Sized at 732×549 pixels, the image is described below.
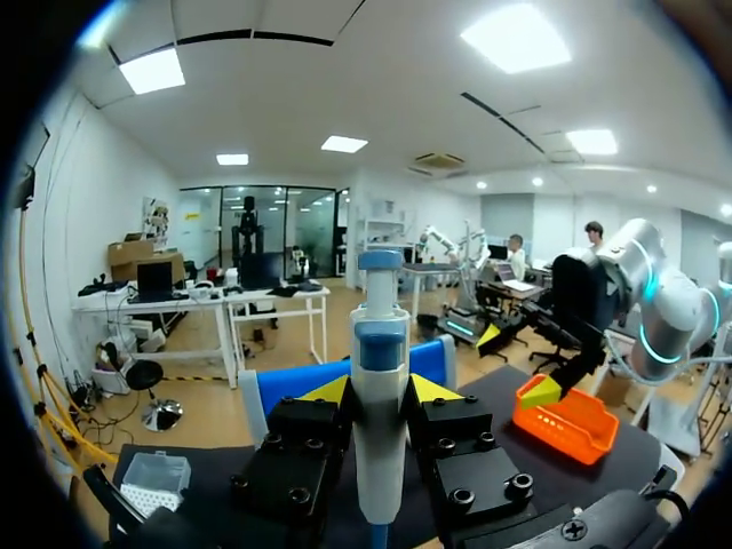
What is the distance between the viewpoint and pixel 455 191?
5704 millimetres

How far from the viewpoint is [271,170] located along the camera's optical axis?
462.4 cm

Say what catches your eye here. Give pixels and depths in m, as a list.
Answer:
- pipette (378, 400): 0.093 m

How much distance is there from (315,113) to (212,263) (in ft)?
13.77

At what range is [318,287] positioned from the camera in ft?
6.14

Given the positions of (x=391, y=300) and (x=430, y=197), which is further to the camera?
(x=430, y=197)

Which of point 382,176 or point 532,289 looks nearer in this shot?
point 532,289

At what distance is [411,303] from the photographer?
4198 millimetres

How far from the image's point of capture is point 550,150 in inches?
91.65

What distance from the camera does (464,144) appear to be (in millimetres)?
2945

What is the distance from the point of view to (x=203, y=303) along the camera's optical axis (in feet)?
4.30

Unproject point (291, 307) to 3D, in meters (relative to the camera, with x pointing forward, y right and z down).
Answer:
(3.641, -1.353, 0.336)

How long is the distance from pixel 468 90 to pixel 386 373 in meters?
2.49

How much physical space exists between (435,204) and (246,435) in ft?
18.49

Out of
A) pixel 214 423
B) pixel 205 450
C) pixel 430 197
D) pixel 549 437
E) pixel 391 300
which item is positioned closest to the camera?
pixel 391 300

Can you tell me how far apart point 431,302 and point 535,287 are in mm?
2249

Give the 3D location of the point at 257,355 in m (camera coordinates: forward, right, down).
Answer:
(2.166, -1.201, 0.699)

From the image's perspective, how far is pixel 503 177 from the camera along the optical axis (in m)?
3.93
